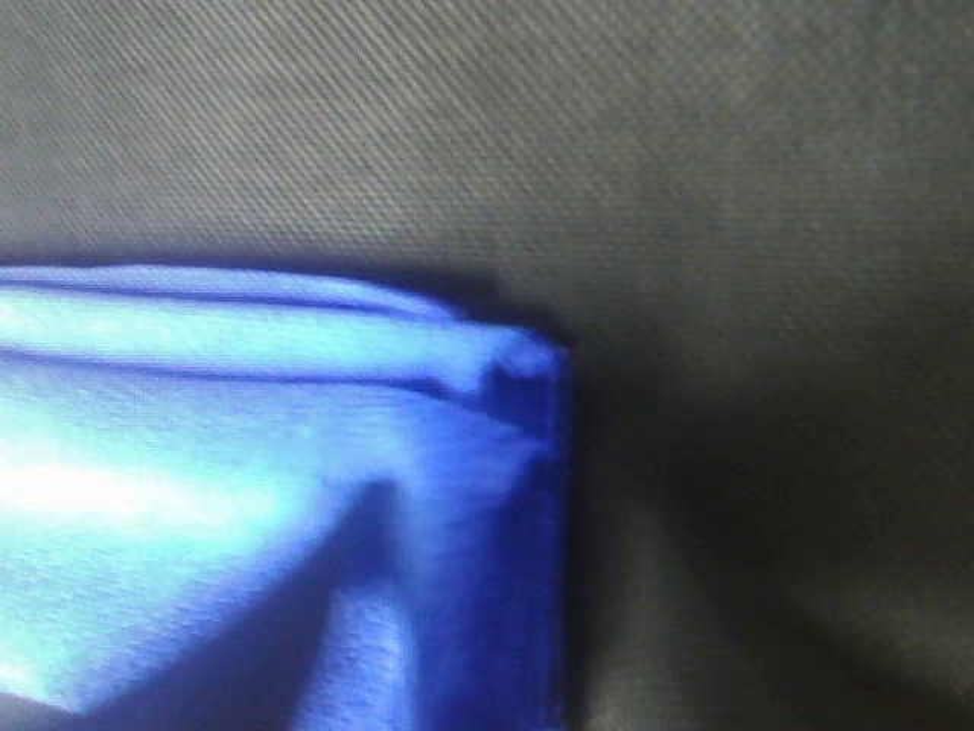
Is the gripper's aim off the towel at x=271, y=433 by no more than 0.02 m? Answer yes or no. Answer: no
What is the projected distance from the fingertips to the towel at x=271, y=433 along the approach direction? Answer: around 0.023 m
